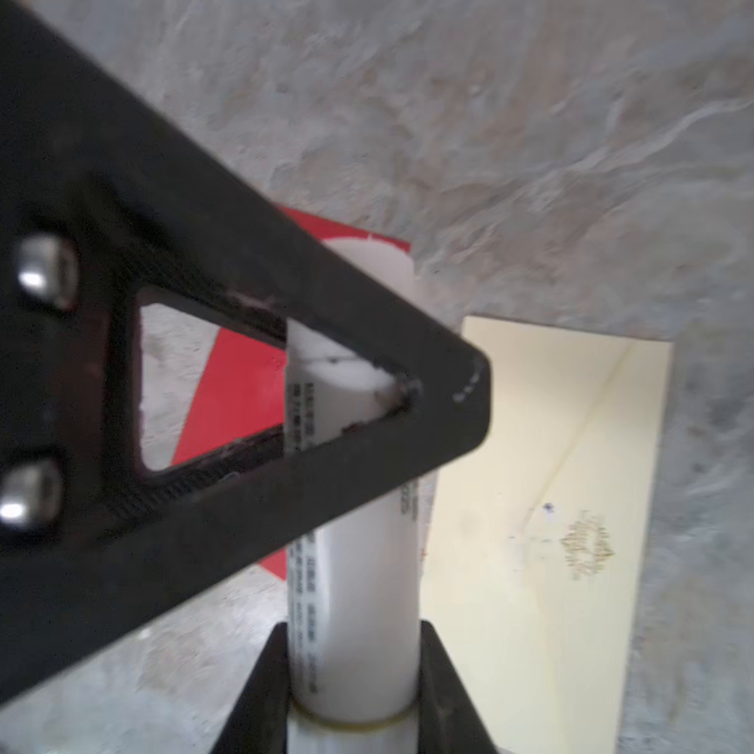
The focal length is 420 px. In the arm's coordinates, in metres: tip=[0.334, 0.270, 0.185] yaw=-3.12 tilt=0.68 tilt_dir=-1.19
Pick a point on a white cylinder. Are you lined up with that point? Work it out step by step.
White cylinder: pixel (340, 677)
Going straight down, the gripper lands at: (338, 646)
Offset right in the image ~ 0.006 m
Offset up in the image ~ 0.004 m
Image right, in the arm's axes = (cos(yaw), sin(yaw)) = (cos(-3.12), sin(-3.12)) = (-1.000, -0.022)
Image up, in the arm's axes = (-sin(yaw), cos(yaw)) = (0.022, -1.000)
Move = offset right * image right + offset up * image up = 0.006 * (-1.000, -0.022) + 0.004 * (0.022, -1.000) = (-0.006, -0.004) m
Goal = tip + move = (0.334, 0.270) + (-0.006, -0.004) = (0.328, 0.266) m
Distance to move = sqrt((-0.006)**2 + (-0.004)**2) = 0.007 m
Lined up (within 0.02 m)? 0.007 < 0.02, so yes
